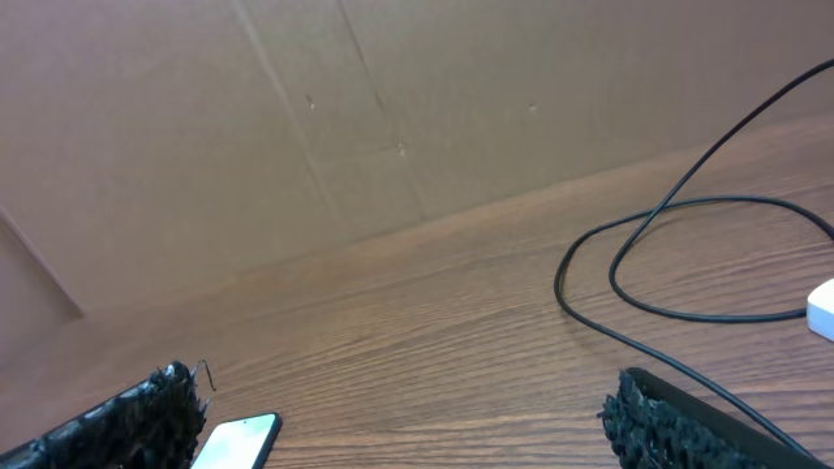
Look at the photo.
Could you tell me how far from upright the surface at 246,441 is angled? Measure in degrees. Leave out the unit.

88

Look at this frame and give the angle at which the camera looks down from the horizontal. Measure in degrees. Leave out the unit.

24

